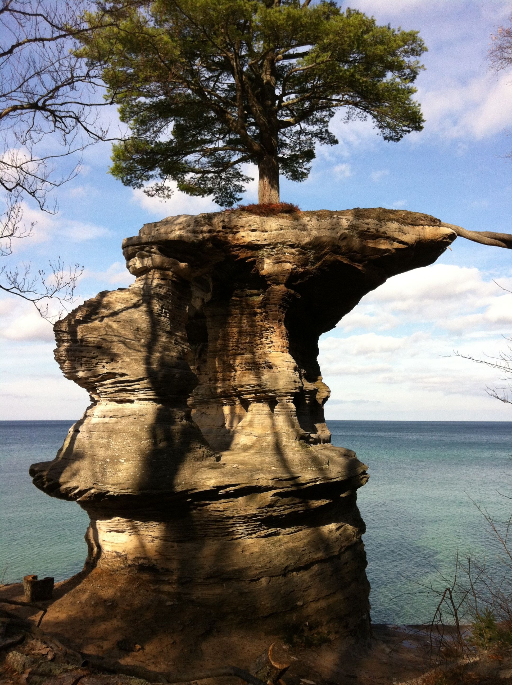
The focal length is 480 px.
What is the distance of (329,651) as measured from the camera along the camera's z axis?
8523mm

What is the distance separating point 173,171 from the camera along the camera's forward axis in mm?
13586

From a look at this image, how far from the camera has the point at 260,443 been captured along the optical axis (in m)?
9.81

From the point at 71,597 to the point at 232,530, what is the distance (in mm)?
2942

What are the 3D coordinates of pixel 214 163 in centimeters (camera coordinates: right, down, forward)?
(-119, -520, 1397)

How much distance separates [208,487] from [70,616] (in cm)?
294

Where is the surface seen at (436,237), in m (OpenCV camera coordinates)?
(4.07, -2.38, 10.88)

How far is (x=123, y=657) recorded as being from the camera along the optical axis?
22.5 feet

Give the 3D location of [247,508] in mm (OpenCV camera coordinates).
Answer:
(-139, 2815, 8180)

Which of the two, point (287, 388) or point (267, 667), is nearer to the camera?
point (267, 667)

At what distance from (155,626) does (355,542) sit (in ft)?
14.0

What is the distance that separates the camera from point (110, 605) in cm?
782

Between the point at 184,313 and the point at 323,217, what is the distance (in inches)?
147

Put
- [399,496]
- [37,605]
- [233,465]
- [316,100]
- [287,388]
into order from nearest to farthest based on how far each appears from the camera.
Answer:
[37,605] < [233,465] < [287,388] < [316,100] < [399,496]

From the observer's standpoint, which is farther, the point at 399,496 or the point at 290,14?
the point at 399,496

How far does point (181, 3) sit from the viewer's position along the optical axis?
988 centimetres

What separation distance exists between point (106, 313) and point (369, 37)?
855 cm

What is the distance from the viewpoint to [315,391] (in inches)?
472

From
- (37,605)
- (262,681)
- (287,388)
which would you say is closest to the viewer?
(262,681)

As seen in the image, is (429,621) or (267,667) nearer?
(267,667)

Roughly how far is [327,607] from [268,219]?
7757mm

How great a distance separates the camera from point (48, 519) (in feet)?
82.7

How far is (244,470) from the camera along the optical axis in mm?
8328
